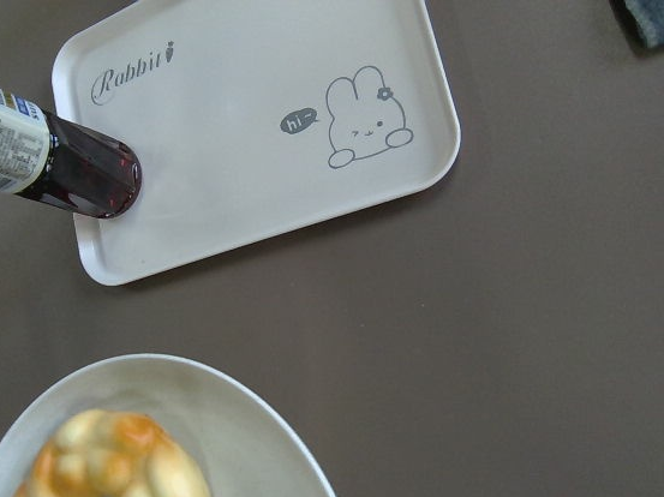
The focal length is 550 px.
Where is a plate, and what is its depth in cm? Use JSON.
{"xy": [273, 119], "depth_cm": 40.7}
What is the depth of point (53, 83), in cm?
47.5
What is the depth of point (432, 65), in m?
0.362
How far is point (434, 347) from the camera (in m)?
0.355
